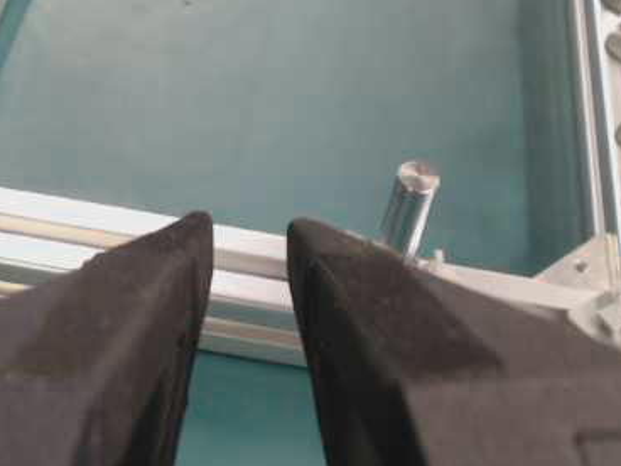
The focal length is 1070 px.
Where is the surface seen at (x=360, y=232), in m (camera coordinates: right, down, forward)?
(0.018, 0.000, 0.397)

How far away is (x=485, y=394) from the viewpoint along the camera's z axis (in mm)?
79

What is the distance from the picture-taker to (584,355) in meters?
0.09

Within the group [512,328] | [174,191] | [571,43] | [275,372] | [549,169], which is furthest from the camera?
[571,43]

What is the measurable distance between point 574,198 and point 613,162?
0.096 ft

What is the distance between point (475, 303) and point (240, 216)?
0.959 feet

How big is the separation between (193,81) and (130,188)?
6.4cm

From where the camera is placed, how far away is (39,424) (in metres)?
0.07

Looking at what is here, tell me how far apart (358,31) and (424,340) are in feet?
1.28

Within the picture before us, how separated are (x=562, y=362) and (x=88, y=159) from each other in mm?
332

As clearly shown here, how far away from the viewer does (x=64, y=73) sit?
428 mm

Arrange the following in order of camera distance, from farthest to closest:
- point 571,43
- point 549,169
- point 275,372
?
point 571,43, point 549,169, point 275,372

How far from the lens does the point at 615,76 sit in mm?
428

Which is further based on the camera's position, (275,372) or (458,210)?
(458,210)

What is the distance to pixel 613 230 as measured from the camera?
386 mm

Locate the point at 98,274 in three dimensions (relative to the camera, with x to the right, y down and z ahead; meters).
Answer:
(-0.022, 0.004, 0.113)

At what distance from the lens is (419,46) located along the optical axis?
18.49 inches

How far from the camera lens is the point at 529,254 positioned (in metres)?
0.40

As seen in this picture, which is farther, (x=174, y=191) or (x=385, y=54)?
(x=385, y=54)

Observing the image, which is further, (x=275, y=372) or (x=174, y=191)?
(x=174, y=191)

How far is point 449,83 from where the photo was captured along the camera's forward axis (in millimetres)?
457

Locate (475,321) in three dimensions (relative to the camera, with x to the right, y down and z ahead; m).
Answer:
(0.015, 0.008, 0.098)

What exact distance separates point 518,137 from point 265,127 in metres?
0.10
